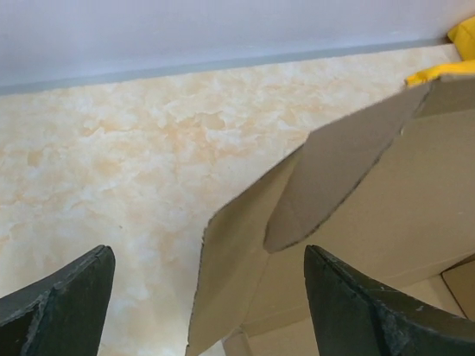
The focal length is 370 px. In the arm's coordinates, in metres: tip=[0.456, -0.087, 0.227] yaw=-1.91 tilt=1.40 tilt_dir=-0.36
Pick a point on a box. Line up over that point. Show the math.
Box: at (426, 181)
Spot straight below the gripper: (178, 348)
Gap right in the image ≈ 0.130 m
Gap up in the image ≈ 0.064 m
Image right, in the arm's axes = (cos(yaw), sin(yaw)) = (cos(-1.91), sin(-1.91)) = (-0.333, -0.943)
Image up, in the arm's axes = (-sin(yaw), cos(yaw)) = (0.943, -0.333)
Move = gap right × image right + gap up × image up = 0.130 × (-0.333, -0.943) + 0.064 × (0.943, -0.333) = (0.017, -0.144) m
New position = tip + move = (0.456, -0.087) + (0.017, -0.144) = (0.473, -0.231) m
Distance to move = √(0.017² + (-0.144)²) = 0.145 m
Lined up before the move (within 0.02 m)? 0.145 ≥ 0.02, so no
